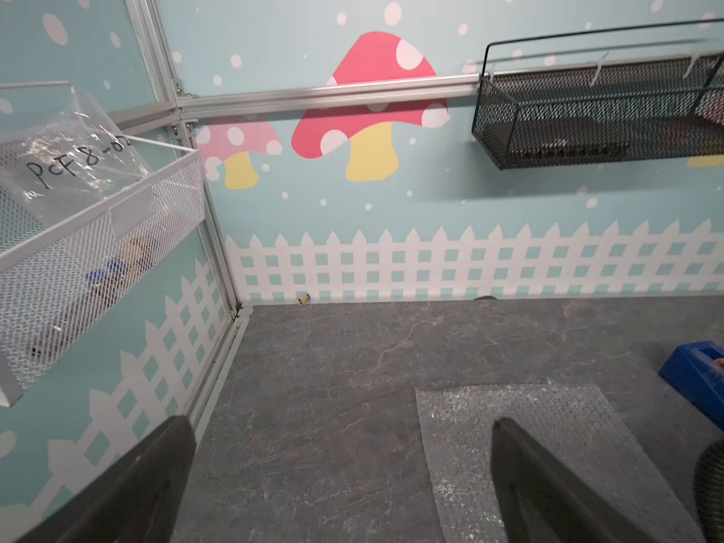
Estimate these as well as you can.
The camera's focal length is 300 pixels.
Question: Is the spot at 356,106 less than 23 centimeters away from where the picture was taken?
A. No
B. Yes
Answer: A

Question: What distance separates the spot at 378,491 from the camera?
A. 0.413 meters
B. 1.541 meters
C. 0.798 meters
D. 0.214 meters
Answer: A

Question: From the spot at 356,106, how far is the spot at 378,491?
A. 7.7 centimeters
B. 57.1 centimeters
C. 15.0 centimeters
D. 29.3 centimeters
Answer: B

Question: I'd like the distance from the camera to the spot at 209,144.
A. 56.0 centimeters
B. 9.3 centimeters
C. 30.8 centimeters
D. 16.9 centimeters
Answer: A

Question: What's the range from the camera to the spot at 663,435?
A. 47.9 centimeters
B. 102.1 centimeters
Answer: A

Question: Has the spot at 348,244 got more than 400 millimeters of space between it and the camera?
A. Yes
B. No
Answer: A

